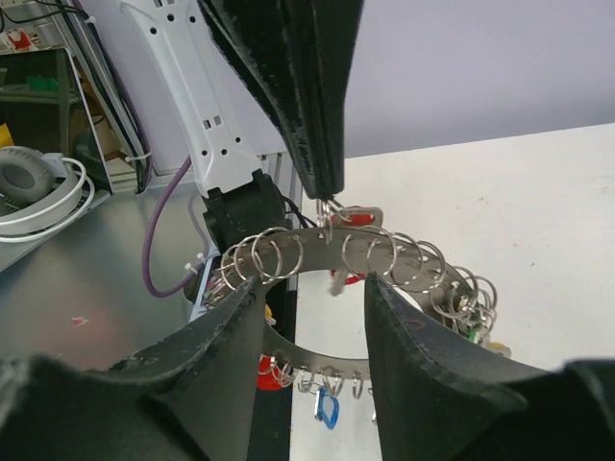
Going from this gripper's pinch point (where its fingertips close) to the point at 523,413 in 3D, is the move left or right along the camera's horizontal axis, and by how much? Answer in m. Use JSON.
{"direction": "right", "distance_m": 0.018}

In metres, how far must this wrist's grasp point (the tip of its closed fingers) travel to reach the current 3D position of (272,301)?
0.340

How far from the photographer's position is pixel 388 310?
0.105 meters

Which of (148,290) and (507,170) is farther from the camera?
(507,170)

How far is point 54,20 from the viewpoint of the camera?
1.966ft

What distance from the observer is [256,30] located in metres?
0.106

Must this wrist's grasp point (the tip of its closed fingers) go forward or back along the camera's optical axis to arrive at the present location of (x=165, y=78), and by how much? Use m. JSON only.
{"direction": "forward", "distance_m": 0.219}

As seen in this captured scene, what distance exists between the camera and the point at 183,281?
1.779ft

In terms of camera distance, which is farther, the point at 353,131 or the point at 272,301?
the point at 353,131

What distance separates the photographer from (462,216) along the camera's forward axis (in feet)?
1.785

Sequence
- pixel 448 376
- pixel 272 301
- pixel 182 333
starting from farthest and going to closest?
1. pixel 272 301
2. pixel 182 333
3. pixel 448 376

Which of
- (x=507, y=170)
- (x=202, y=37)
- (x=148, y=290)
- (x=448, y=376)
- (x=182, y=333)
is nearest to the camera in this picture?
(x=448, y=376)

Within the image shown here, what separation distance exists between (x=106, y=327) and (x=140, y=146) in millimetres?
356

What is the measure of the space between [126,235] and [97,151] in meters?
0.164

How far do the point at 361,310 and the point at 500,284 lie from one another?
0.507 ft

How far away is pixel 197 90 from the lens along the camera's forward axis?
38.1 centimetres

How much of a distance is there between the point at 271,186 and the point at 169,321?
0.207 metres

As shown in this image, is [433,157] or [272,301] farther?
[433,157]

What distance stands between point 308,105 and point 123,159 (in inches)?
27.60

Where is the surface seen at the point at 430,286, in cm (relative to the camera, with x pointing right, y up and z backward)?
(5.1, -2.3, -16.9)

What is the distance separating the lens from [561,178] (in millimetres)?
573

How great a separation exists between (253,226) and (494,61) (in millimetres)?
510

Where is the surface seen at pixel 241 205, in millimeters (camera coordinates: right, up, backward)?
(-67, 26, -425)

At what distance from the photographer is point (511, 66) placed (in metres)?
0.673

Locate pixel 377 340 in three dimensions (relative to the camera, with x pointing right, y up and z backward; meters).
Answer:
(0.018, -0.029, -0.107)

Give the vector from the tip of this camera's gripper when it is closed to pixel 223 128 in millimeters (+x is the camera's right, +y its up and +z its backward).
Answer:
(-83, 117, -251)

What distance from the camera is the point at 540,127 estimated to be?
29.10 inches
